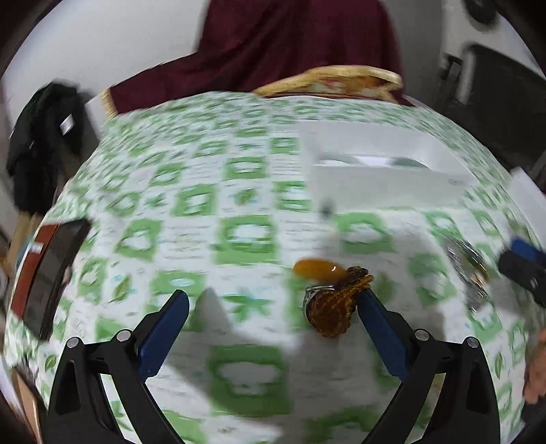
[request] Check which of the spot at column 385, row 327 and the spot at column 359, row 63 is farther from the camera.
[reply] The spot at column 359, row 63.
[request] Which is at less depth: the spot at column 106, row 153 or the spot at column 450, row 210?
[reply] The spot at column 450, row 210.
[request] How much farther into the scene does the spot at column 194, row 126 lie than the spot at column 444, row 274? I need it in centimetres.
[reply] 19.1 cm.
